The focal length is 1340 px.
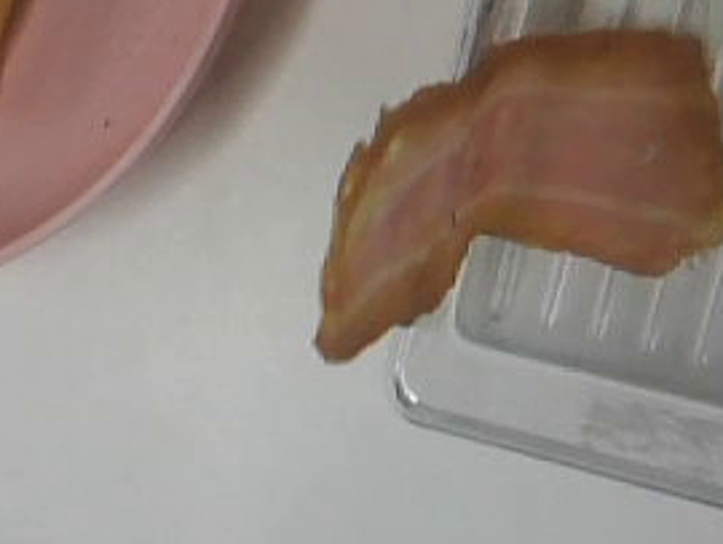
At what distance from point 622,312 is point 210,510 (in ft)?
0.356

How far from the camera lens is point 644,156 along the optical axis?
285mm

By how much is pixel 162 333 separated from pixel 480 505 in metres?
0.085

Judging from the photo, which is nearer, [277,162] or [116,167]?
[116,167]

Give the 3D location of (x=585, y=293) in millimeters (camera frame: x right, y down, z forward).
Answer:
(49, 5, 298)

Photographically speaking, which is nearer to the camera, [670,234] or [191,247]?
[670,234]

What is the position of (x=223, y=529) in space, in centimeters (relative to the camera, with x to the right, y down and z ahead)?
(-3.3, 6.2, 32.1)

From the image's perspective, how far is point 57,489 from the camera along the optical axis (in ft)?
1.075

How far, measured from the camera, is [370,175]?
8.30 inches

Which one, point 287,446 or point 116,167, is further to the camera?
point 287,446

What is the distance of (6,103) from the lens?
1.022ft

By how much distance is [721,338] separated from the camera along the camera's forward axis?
294 mm

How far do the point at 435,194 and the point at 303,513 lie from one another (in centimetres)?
10.7

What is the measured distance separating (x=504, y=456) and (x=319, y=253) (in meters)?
0.063

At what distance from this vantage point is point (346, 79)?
0.992ft

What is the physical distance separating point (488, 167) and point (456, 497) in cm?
7.9

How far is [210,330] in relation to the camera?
1.035 ft

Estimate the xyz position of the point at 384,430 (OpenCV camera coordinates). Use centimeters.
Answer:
(0.5, 3.7, 31.1)

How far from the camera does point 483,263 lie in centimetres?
30.1

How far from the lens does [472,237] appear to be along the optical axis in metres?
0.284

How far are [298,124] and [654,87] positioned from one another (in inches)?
3.07
